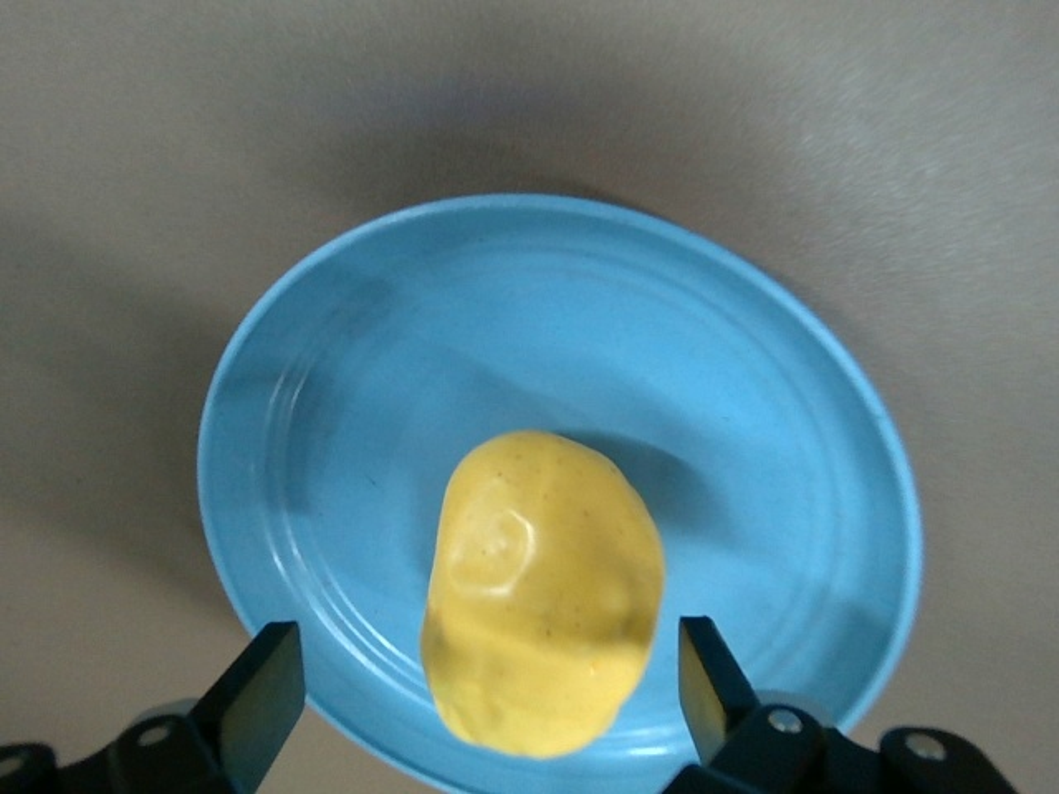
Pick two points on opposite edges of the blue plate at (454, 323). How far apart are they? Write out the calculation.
Physical span ≈ 19.3 cm
Edges: (201, 494), (914, 494)
Span in the image = 914 - 201 = 713 px
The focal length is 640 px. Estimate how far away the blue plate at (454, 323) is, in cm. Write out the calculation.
Distance from the camera = focal length * physical span / span in the image = 640 * 19.3 / 713 = 17.3 cm
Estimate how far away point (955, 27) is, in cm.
13.3
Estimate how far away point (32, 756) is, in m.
0.098
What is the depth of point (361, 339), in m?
0.177
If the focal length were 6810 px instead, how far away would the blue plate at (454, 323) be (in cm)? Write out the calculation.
Distance from the camera = focal length * physical span / span in the image = 6810 * 19.3 / 713 = 184.3 cm
